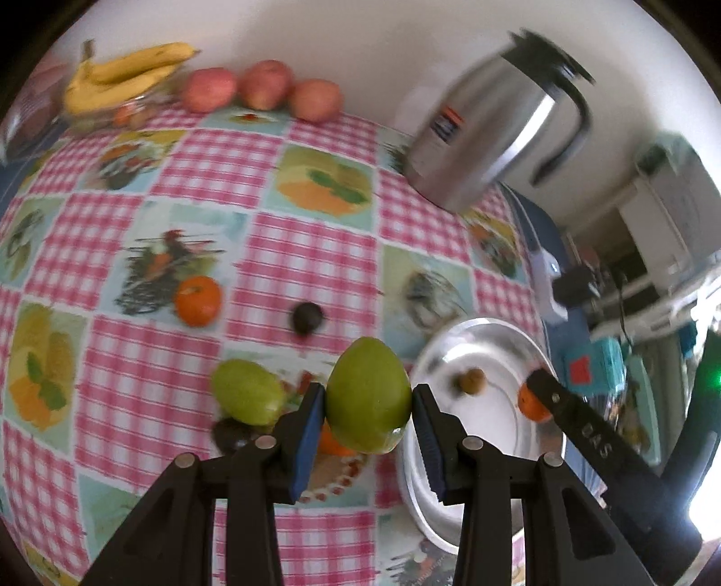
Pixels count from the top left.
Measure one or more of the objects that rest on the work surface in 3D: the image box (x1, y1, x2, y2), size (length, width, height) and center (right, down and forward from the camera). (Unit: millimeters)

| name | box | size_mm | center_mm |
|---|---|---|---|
| dark round fruit | [291, 302, 324, 336] | [22, 22, 19] | [-42, 20, 205] |

